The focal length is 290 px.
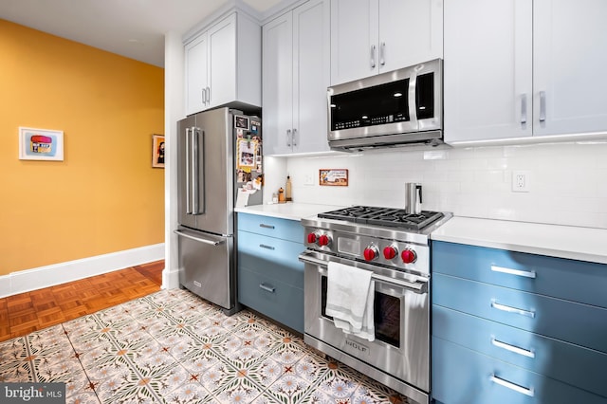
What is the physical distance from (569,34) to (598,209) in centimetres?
90

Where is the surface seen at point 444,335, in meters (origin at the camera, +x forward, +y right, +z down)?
(1.41, 0.70, 0.66)

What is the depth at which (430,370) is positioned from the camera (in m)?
1.46

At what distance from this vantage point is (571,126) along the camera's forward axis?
1.35 meters

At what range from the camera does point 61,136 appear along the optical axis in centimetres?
322

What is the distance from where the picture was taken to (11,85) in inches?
114

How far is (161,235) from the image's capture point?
422 centimetres

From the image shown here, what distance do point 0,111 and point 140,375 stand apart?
3.02 meters

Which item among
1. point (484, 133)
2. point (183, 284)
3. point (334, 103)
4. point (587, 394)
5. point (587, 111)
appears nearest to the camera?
point (587, 394)

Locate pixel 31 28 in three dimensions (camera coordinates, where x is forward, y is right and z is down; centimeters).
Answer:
(299, -285, -181)

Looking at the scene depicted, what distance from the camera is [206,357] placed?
1.95 m

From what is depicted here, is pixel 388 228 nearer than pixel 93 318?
Yes

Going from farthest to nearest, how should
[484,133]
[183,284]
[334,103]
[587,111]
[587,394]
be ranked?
[183,284] > [334,103] > [484,133] > [587,111] > [587,394]

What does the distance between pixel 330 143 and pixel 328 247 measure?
0.83 meters

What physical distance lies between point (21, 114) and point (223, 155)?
236cm

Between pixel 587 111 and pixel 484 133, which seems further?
pixel 484 133

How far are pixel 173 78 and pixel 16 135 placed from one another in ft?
5.57

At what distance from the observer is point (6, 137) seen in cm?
289

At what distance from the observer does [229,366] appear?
1.84 meters

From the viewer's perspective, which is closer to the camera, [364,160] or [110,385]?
[110,385]

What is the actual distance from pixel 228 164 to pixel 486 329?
2.07 metres

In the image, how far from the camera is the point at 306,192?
111 inches

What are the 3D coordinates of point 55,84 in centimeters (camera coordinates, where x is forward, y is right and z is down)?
(317, -276, -130)
